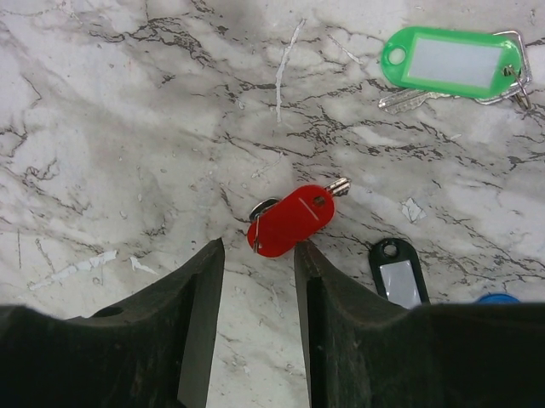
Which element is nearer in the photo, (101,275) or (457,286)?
(457,286)

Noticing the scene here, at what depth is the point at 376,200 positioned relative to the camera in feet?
0.498

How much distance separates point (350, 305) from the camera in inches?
3.03

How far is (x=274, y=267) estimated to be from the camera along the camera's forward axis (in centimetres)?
17.8

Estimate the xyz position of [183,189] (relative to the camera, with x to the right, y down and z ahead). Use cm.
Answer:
(-4.8, -0.8, 17.9)

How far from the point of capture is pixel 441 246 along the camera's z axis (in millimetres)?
150

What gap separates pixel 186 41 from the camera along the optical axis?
15.4 cm

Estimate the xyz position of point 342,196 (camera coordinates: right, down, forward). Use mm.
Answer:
(32, -4, 156)

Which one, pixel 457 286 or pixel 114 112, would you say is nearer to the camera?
pixel 457 286

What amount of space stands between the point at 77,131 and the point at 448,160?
0.191 m

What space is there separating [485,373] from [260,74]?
0.143 meters

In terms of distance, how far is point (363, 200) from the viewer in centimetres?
15.4

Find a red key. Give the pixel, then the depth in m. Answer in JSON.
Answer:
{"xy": [291, 222], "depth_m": 0.161}

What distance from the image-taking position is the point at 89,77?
0.573ft

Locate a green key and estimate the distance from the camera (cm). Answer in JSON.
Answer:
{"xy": [451, 61], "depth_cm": 12.5}

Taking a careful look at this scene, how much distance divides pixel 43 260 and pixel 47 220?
1.31 inches

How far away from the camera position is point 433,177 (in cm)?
14.2

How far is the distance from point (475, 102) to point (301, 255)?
0.297 feet

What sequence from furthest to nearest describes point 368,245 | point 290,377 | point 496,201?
point 290,377 → point 368,245 → point 496,201
